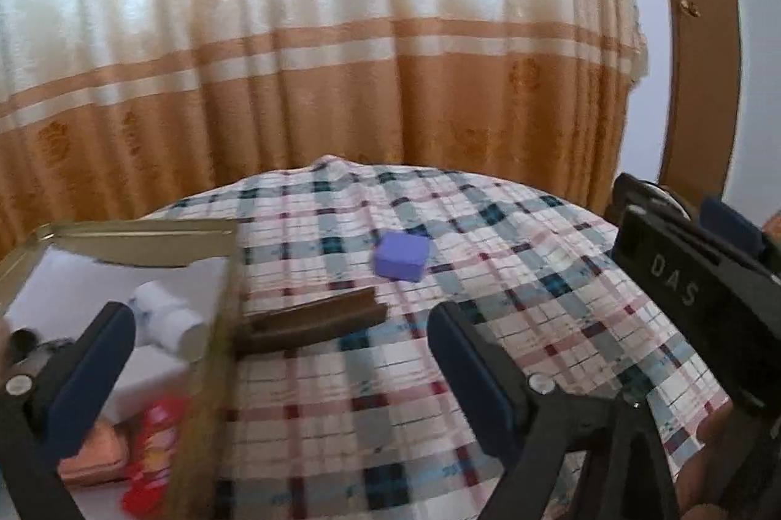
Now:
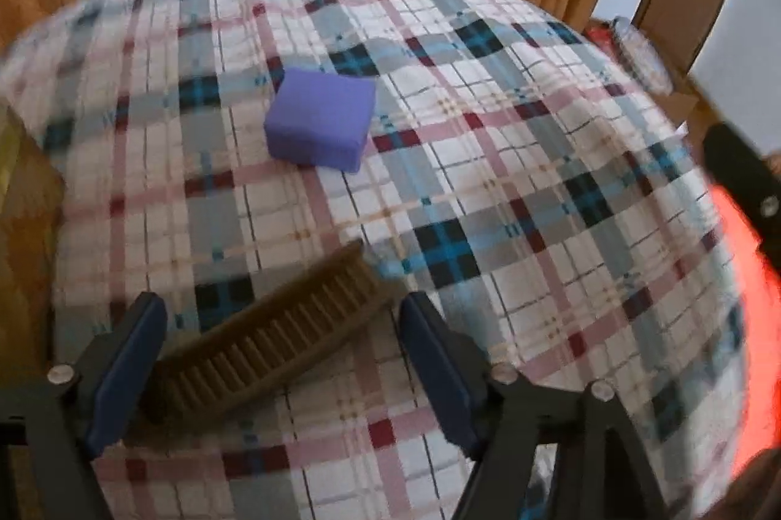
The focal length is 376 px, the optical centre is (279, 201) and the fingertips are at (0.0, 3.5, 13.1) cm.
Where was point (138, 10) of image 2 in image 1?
[287, 195]
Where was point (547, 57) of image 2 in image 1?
[534, 217]
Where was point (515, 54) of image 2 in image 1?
[513, 219]
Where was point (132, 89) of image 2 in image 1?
[290, 239]
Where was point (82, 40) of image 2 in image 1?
[248, 206]
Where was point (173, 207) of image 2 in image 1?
[321, 294]
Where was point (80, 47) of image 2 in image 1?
[248, 210]
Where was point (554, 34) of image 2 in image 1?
[543, 203]
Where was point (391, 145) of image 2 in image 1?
[438, 270]
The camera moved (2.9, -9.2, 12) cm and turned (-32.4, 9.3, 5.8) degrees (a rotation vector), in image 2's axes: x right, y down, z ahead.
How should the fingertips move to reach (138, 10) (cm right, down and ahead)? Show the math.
Same point in image 1: (287, 195)
Lens distortion: too large to triangulate
Estimated depth ≈ 21.8 cm
Right of the camera ≈ -9.5 cm
Down from the camera ≈ -12.9 cm
From the fingertips = (right, down, depth) - fingertips = (-9.5, -12.9, 21.8) - (0.0, 3.5, 13.1) = (-9.5, -16.4, 8.7) cm
Between the fingers? no
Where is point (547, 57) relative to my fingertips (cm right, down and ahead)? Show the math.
Same point in image 1: (534, 217)
Lens distortion: too large to triangulate
Estimated depth ≈ 16.7 cm
Right of the camera ≈ 15.7 cm
Down from the camera ≈ -8.5 cm
From the fingertips = (right, down, depth) - fingertips = (15.7, -8.5, 16.7) - (0.0, 3.5, 13.1) = (15.7, -12.0, 3.6) cm
Between the fingers? no
